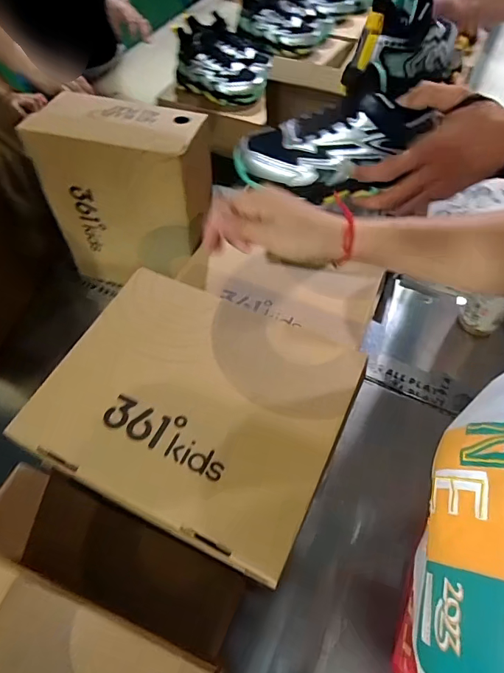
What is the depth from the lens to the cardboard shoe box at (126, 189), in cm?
71.6
